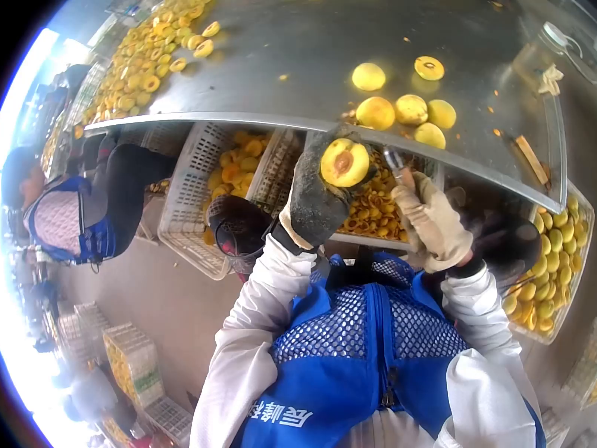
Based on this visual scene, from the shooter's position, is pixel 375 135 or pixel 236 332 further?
pixel 375 135

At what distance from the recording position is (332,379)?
0.171 meters

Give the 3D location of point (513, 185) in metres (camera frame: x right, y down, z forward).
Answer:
(0.380, -0.075, 0.269)

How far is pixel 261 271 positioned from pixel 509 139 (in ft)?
1.833

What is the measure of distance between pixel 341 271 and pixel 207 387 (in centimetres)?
26.8

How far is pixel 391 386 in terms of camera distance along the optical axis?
0.148 meters

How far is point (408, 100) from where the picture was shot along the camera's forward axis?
1.156ft

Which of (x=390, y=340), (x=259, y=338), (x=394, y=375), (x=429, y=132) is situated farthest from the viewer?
(x=429, y=132)

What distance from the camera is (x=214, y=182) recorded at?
0.929 metres

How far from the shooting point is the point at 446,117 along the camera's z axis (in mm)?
338

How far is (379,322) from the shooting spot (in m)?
0.209

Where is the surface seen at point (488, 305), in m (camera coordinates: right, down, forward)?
(0.251, 0.109, 0.214)

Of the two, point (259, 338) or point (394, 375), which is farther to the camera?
point (259, 338)

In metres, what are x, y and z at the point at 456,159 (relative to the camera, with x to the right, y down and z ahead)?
(0.262, -0.113, 0.307)

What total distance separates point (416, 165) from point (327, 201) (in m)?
0.590

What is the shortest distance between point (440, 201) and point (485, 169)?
16.6 centimetres

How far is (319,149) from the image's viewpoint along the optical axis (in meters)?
0.277

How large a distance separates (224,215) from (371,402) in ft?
1.431

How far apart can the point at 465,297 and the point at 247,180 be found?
698 mm

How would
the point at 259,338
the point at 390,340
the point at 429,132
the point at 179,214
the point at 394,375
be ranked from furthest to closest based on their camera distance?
the point at 179,214, the point at 429,132, the point at 259,338, the point at 390,340, the point at 394,375

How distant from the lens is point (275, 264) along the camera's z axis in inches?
11.96

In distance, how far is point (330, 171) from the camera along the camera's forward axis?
297 mm

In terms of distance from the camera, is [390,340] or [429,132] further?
[429,132]
